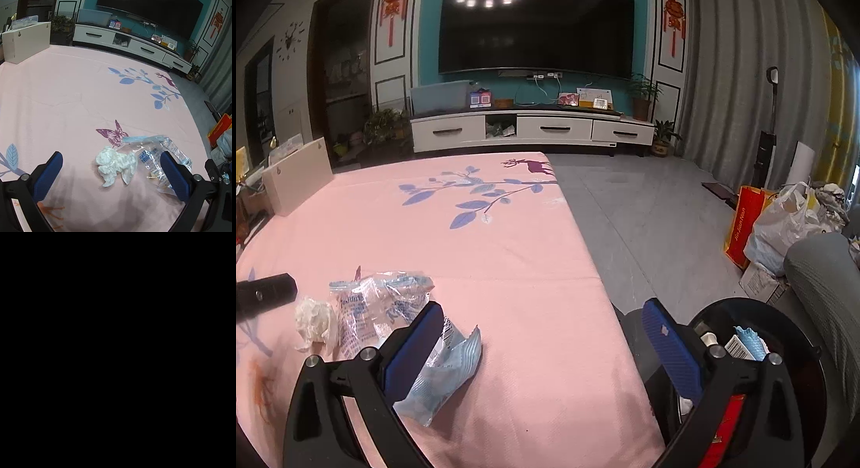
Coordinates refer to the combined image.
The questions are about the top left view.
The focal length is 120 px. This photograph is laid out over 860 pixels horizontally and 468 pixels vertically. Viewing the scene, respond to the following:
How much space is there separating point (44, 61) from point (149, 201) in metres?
0.45

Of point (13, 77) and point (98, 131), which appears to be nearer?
point (98, 131)

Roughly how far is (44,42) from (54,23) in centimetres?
161.0

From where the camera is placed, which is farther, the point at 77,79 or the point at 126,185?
the point at 77,79

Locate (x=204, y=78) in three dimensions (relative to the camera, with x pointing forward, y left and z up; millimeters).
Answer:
(2001, -1931, 819)

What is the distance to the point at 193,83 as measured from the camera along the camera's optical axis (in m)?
2.11

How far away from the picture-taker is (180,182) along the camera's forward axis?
67 mm

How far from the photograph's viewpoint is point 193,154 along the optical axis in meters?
0.23

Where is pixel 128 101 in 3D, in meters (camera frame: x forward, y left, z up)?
(0.276, -0.029, 0.034)

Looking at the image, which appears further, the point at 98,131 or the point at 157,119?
the point at 157,119

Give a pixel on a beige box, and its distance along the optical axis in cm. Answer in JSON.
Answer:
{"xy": [25, 42], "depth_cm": 25.1}

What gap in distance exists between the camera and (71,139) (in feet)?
0.57

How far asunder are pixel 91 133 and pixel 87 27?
174.9cm

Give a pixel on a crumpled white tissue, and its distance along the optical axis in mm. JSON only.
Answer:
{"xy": [115, 165], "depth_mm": 142}

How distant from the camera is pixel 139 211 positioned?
0.418ft

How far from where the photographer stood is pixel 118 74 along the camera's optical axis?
35.3 centimetres

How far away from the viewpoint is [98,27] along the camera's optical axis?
1333 millimetres

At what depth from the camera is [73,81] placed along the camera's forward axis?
271mm

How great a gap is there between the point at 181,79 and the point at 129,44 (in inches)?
43.71
